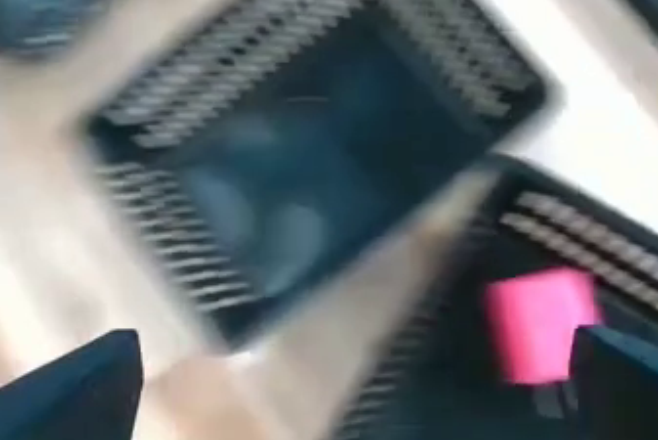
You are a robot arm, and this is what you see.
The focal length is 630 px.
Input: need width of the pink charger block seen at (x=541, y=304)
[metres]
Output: 0.04
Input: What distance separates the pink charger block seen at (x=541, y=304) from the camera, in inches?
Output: 9
